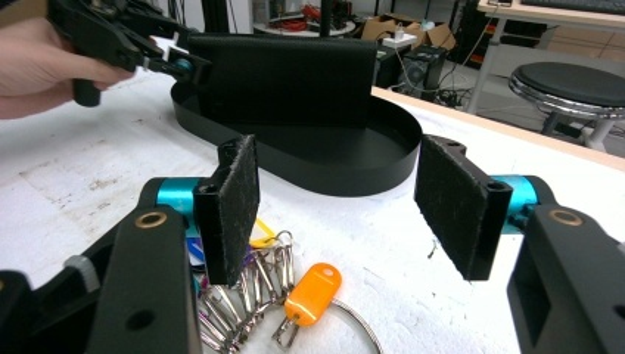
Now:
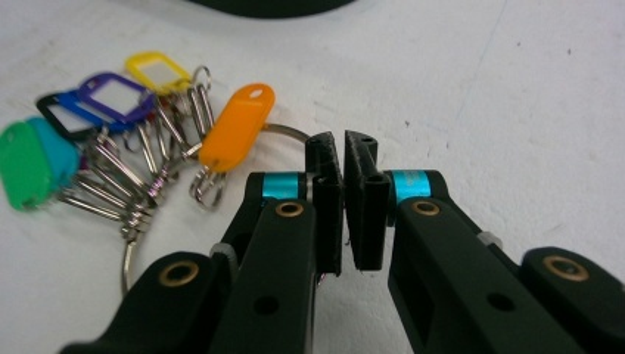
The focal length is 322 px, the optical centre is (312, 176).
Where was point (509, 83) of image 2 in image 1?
[509, 270]
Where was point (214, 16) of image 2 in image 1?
[289, 187]
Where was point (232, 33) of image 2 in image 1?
[302, 202]
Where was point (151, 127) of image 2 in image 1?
[248, 273]
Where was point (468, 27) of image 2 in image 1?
hidden
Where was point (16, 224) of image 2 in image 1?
hidden
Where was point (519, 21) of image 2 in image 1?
hidden
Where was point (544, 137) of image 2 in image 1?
hidden
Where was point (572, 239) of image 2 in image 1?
out of view
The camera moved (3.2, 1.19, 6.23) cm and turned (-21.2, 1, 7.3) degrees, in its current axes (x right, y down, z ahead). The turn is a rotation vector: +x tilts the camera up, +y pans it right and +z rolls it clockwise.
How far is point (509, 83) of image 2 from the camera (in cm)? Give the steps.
In image 1: (509, 270)
Lens distortion: small
Without the rotation = (509, 270) rotated by (21.2, -1, -7.3) degrees = (499, 124)
Parallax in y = 124 - 83 = 41 px
Pixels from centre = 124 - 176 = -52 px
Depth = (focal length * move down - pixels from centre * move ahead) / parallax = (322 * 1.19 - (-52) * 6.23) / 41 = (383.18 - (-323.96)) / 41 = 707.14 / 41 = 17.2 cm
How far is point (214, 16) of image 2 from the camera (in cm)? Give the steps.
In image 1: (289, 187)
Lens distortion: small
Without the rotation = (289, 187) rotated by (21.2, -1, -7.3) degrees = (276, 67)
Parallax in x = 276 - 214 = 62 px
Pixels from centre = 276 - 312 = -36 px
Depth = (focal length * move right - pixels from centre * move ahead) / parallax = (322 * 3.2 - (-36) * 6.23) / 62 = (1030.4 - (-224.28)) / 62 = 1254.68 / 62 = 20.2 cm
